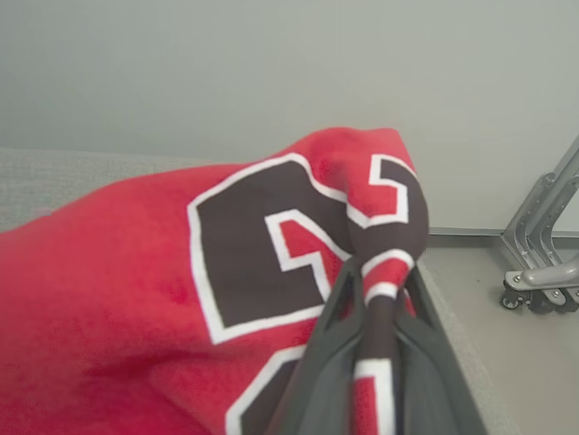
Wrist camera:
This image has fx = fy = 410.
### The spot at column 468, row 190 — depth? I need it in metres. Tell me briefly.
That's 0.729 m.

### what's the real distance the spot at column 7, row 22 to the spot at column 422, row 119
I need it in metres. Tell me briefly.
My estimate is 0.506 m.

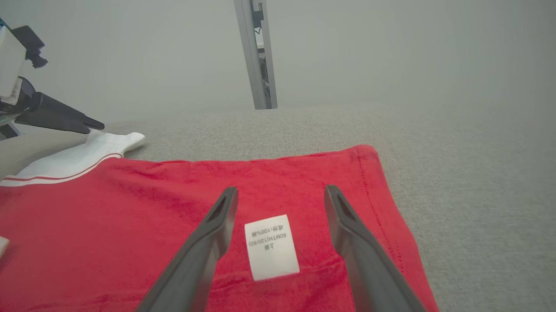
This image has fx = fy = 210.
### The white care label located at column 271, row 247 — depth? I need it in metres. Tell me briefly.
That's 0.113 m.

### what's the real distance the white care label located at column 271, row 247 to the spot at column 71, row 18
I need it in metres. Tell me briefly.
My estimate is 0.813 m.

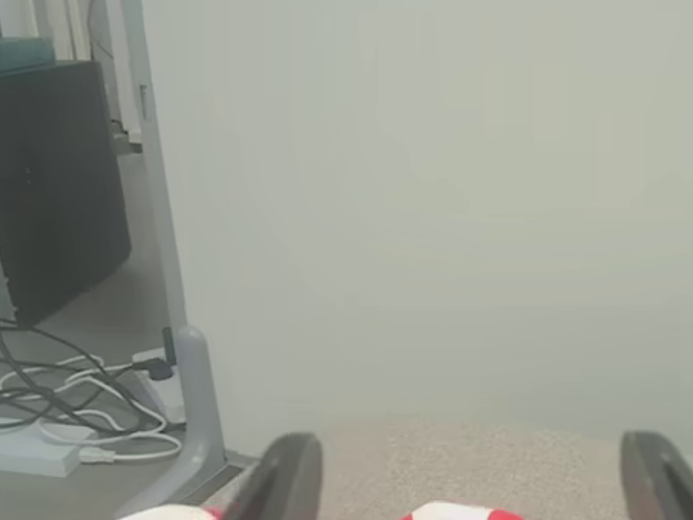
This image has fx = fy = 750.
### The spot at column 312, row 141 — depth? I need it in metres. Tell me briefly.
That's 0.764 m.

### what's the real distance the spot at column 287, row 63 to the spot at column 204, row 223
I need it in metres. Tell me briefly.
My estimate is 0.201 m.

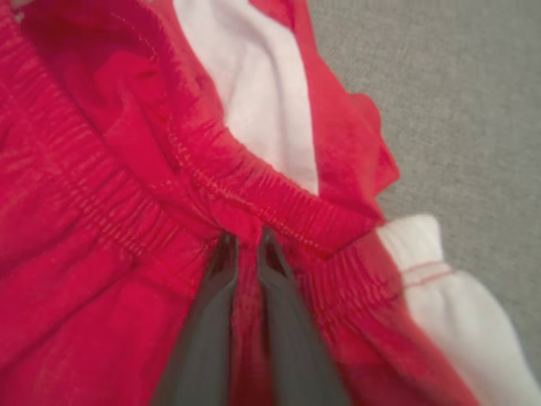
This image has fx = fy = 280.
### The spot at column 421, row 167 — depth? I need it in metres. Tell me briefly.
That's 0.100 m.

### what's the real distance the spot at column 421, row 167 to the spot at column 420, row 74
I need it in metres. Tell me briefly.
My estimate is 0.041 m.

